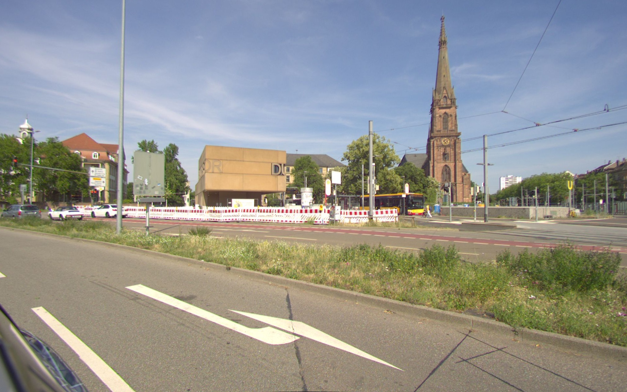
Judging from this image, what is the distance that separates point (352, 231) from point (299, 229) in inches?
121

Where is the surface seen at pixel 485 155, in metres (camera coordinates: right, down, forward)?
(14.78, -3.19, 27.22)

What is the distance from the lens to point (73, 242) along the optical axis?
12478mm

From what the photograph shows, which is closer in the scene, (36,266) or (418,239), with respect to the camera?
(36,266)

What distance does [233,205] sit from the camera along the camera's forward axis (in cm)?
3664

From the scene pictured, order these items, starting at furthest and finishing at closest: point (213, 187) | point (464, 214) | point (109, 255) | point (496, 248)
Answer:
point (464, 214)
point (213, 187)
point (496, 248)
point (109, 255)

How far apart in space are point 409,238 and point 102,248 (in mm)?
11641

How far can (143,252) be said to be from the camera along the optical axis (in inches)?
360

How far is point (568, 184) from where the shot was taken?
38899 millimetres

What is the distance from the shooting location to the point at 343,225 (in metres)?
20.3

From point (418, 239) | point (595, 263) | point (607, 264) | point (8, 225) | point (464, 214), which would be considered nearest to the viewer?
point (607, 264)

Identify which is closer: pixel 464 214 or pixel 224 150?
pixel 224 150

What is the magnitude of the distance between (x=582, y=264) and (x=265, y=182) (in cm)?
3363

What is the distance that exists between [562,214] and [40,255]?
4760 cm

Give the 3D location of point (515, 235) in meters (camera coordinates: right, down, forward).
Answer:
(10.52, 2.01, 16.58)

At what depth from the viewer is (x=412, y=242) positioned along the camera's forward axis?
1277 centimetres

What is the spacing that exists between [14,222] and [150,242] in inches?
761

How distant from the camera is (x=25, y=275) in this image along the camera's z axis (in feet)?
22.3

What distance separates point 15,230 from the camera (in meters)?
17.9

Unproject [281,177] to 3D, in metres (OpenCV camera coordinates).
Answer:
(-3.19, -1.92, 38.02)

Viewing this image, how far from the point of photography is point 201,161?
4113cm

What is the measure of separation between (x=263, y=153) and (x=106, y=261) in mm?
29858

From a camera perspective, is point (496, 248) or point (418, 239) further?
point (418, 239)
